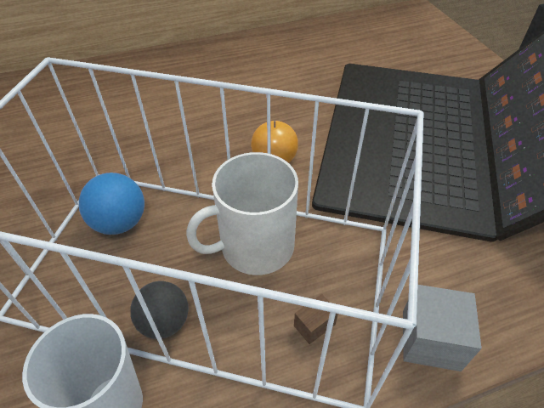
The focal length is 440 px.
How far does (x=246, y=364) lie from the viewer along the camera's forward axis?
0.437m

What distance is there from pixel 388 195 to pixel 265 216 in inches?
8.30

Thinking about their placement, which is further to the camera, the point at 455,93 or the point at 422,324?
the point at 455,93

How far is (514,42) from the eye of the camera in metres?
2.296

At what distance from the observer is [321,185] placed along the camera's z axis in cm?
57.8

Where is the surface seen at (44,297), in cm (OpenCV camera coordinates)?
(-25.0, 10.3, 48.5)

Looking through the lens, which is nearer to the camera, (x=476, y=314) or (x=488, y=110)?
(x=476, y=314)

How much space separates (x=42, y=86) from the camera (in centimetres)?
74.5

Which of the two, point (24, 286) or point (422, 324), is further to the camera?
point (24, 286)

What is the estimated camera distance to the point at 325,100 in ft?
1.375

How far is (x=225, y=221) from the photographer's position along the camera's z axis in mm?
448

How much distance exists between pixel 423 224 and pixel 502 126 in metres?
0.210

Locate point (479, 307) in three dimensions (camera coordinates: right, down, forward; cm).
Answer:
(22.4, 11.1, 47.7)

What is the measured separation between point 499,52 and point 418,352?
227.2 centimetres

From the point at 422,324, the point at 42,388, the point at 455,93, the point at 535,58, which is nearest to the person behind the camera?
the point at 42,388

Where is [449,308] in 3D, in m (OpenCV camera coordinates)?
(0.166, 0.099, 0.414)

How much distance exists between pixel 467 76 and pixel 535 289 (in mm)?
416

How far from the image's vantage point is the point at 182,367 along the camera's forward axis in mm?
435

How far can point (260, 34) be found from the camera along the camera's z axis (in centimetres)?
85.6

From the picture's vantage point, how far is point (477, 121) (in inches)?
26.12

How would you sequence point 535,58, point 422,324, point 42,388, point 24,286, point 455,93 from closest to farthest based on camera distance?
1. point 42,388
2. point 422,324
3. point 24,286
4. point 535,58
5. point 455,93

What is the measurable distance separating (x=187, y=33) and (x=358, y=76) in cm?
33.7

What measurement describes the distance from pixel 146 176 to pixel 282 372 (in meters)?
0.324
